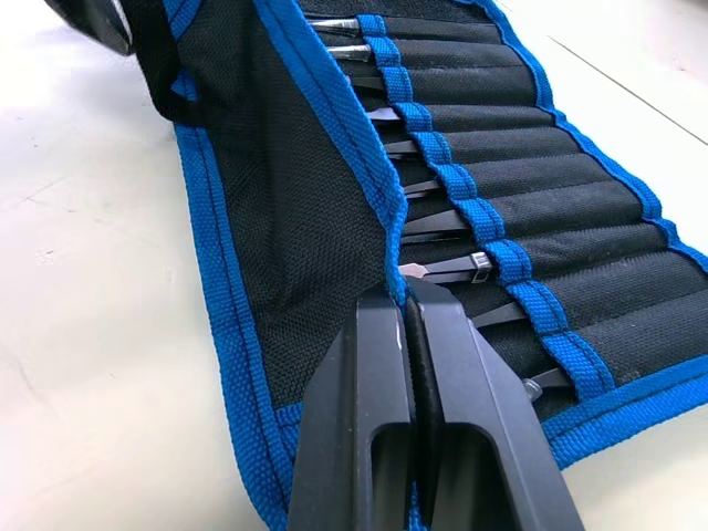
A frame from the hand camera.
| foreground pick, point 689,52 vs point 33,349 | point 33,349 |
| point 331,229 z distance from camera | 12.0cm |
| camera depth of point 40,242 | 13.0cm |
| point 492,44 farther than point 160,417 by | 11.8cm |
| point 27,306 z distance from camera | 11.7cm |
